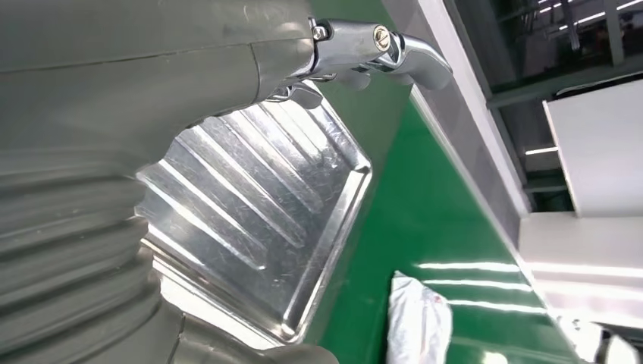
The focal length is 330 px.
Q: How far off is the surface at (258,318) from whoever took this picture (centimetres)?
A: I'd say 28.9 cm.
